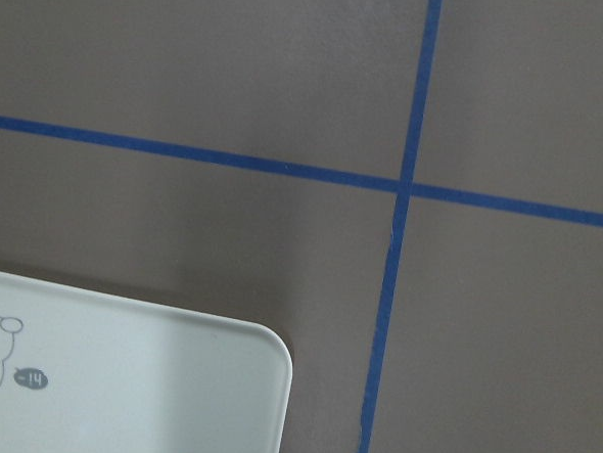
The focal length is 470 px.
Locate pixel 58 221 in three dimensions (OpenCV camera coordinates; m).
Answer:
(-0.197, -0.004, 0.379)

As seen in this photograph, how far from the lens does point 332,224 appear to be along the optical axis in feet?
1.210

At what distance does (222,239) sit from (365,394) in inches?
6.42

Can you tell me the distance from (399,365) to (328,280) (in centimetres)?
8.4

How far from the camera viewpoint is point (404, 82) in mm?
365

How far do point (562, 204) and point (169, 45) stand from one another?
33.1cm

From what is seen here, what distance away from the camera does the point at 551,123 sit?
14.29 inches

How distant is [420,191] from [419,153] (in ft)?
0.095

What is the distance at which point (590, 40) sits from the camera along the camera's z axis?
366 mm

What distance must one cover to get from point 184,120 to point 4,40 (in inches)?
6.57

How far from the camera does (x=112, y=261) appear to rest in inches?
14.83

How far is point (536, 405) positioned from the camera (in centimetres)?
35.9

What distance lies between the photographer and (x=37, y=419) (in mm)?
369

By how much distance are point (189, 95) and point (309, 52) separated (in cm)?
10.0

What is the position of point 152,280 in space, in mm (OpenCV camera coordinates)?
(-119, 43, 375)

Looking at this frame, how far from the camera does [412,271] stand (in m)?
0.366

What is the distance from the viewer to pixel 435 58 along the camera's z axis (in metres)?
0.365

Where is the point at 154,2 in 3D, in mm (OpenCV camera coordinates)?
(-118, -181, 378)
